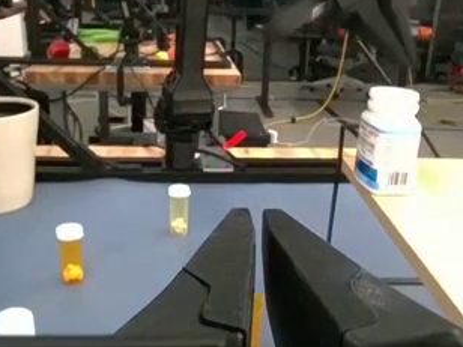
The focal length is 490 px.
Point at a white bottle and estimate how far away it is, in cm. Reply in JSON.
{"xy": [390, 140], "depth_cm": 41.5}
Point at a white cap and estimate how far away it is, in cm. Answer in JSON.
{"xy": [11, 322], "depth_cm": 36.5}
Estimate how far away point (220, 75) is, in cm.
176.9
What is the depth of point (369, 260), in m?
0.58
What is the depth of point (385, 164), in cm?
42.0
